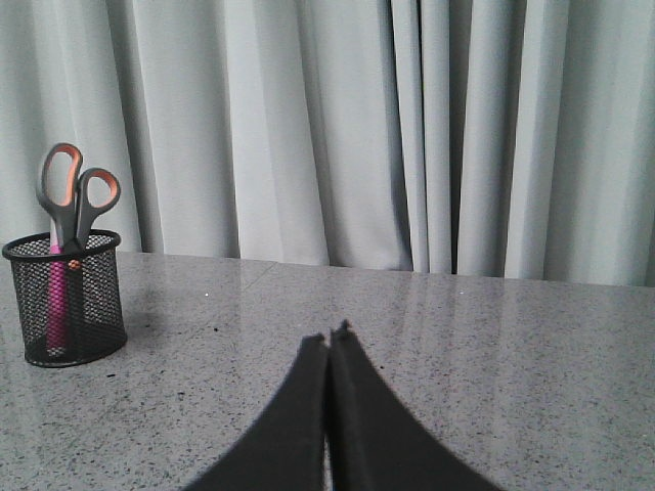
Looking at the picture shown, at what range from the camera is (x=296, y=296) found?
576 mm

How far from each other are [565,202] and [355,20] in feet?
1.149

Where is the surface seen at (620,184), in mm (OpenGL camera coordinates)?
(341, 59, -596)

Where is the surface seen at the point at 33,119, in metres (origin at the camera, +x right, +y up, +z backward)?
(-0.449, 0.174, -0.761)

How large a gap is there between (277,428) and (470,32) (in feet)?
2.108

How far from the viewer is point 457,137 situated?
65.9 cm

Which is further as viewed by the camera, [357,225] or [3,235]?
[3,235]

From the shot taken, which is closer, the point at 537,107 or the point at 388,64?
the point at 537,107

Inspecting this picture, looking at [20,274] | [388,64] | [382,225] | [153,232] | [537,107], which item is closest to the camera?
[20,274]

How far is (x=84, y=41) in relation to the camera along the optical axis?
2.199ft

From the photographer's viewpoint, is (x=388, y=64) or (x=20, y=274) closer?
(x=20, y=274)

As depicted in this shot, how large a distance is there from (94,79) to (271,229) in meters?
0.315

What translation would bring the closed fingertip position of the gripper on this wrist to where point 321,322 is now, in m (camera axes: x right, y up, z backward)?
(-0.010, -0.057, -0.391)

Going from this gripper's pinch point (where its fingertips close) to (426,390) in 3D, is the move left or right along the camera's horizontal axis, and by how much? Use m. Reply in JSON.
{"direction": "right", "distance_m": 0.072}

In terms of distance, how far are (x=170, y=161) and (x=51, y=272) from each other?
32.1 cm

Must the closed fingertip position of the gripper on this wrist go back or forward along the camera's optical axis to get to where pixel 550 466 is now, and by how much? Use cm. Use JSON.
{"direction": "forward", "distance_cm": 18.6}

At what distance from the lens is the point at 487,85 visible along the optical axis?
611mm

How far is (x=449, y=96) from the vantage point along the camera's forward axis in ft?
2.076

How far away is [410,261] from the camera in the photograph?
696 mm

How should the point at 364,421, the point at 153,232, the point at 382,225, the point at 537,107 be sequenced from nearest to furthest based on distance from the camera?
the point at 364,421
the point at 537,107
the point at 382,225
the point at 153,232

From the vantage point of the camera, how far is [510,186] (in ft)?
2.130

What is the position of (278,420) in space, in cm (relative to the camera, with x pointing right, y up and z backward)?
(-0.8, -2.9, -7.7)

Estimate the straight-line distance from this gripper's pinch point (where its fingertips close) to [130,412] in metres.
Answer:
0.292

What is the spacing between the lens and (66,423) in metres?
0.343

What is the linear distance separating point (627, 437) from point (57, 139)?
31.71 inches

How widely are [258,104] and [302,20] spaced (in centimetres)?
12.2

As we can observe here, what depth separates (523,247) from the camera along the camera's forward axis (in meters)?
0.636
